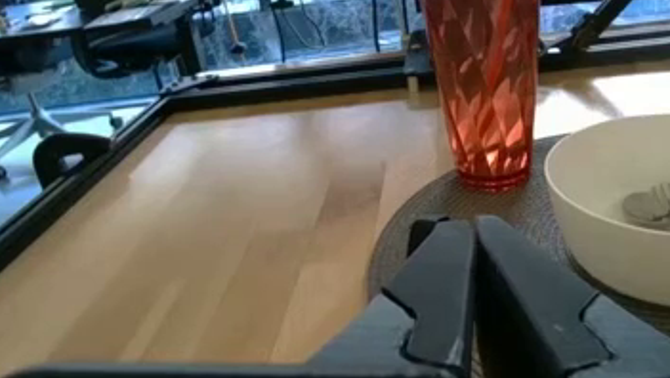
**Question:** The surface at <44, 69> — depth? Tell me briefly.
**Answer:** About 279.3 cm.

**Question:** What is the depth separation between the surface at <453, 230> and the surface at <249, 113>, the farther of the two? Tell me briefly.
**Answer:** My estimate is 64.4 cm.

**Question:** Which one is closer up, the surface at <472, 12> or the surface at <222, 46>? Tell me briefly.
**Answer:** Looks like the surface at <472, 12>.

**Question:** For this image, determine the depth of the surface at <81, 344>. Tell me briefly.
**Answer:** 40.3 cm or so.

